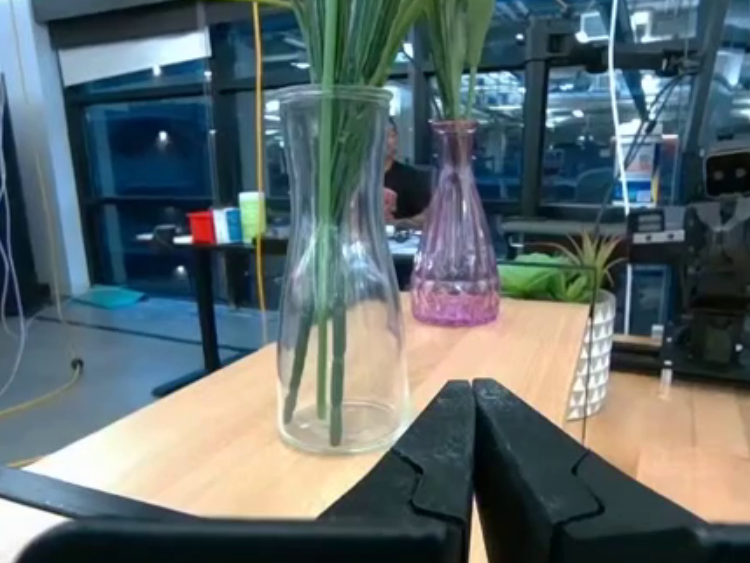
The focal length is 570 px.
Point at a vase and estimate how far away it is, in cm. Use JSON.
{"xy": [341, 352], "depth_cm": 23.4}
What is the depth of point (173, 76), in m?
3.998
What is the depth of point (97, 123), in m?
4.297
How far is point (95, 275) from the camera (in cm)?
461.4
